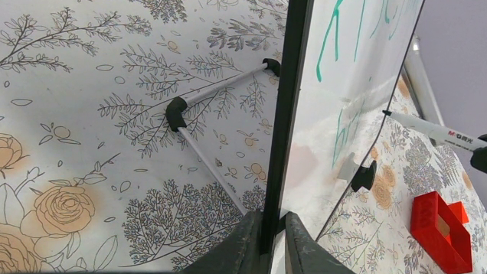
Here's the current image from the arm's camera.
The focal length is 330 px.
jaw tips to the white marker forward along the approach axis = 0.078m
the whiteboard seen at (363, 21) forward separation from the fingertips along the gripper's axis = 0.061m
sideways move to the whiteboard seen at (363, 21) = right 0.040m
